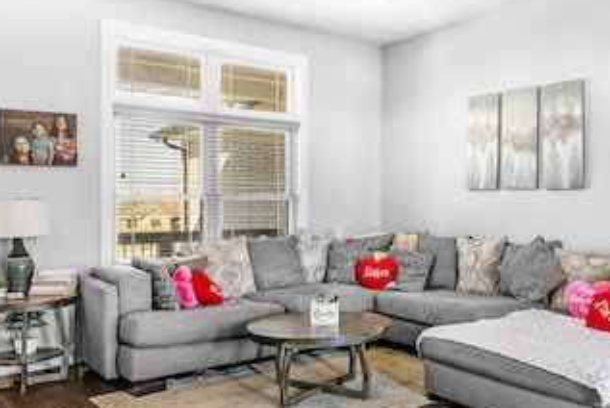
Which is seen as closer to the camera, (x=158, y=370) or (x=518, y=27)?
(x=158, y=370)

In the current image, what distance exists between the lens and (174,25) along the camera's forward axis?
574 centimetres

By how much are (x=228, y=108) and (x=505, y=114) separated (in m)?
2.52

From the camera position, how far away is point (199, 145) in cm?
598

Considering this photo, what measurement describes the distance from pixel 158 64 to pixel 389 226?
2.82 metres

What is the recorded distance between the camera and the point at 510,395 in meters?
3.35

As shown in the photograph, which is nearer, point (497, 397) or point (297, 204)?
point (497, 397)

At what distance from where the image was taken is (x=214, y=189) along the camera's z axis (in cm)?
605

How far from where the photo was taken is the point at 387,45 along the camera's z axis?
697cm

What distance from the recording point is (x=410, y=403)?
12.8 ft

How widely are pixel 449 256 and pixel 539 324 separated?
5.50ft

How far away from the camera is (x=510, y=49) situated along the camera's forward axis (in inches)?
217

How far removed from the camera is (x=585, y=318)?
156 inches

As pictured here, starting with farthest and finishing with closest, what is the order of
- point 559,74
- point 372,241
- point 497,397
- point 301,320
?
1. point 372,241
2. point 559,74
3. point 301,320
4. point 497,397

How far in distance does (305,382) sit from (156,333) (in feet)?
3.31

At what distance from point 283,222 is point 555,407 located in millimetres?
3769

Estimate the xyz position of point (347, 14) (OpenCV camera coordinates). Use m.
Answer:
(0.40, -1.75, 5.92)

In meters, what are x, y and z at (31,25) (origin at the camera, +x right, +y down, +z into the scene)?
(-1.97, -1.32, 5.11)

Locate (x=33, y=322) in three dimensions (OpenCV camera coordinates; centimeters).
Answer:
(-184, 81, 489)

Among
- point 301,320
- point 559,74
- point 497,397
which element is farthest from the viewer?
point 559,74

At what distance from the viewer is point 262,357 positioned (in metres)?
4.84

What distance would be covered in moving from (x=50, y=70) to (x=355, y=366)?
3.15 metres

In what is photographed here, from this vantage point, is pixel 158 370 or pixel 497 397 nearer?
pixel 497 397
